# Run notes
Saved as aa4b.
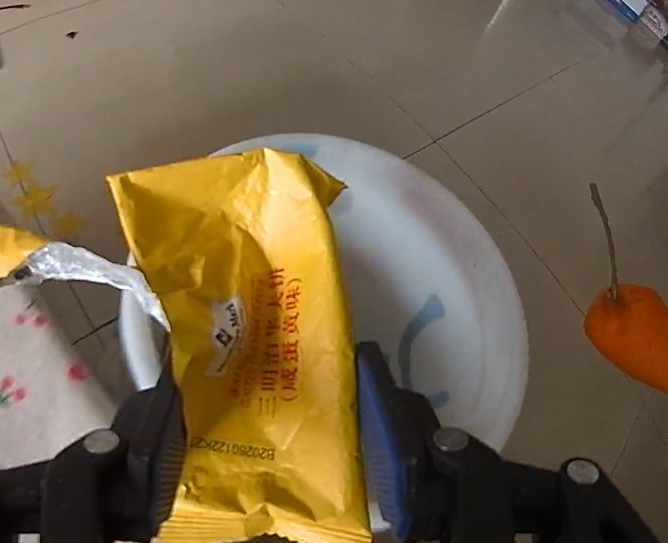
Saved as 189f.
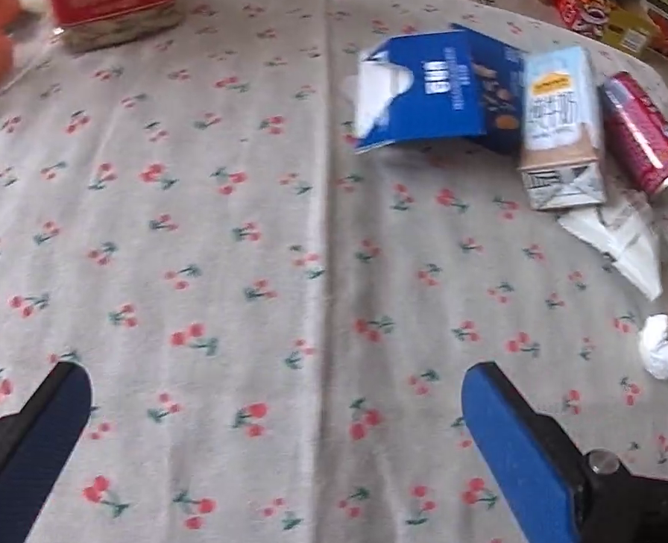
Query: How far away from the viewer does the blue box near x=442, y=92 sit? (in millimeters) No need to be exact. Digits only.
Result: 219
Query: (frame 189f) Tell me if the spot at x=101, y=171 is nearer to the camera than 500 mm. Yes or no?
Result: yes
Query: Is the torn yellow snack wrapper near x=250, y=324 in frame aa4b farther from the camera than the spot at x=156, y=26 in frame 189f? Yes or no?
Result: no
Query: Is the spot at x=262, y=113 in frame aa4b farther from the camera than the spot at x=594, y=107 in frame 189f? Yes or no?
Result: yes
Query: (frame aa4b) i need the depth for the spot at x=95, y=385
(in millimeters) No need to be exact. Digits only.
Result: 137
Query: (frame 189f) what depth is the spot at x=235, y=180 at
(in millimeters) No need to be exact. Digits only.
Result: 218
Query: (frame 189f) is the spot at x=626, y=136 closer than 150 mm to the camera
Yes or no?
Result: no
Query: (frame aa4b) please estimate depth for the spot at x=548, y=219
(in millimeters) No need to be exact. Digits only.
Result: 748
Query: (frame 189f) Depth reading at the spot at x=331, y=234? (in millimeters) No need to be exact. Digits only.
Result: 214
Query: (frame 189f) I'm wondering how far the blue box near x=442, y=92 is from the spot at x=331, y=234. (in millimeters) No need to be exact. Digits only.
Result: 94
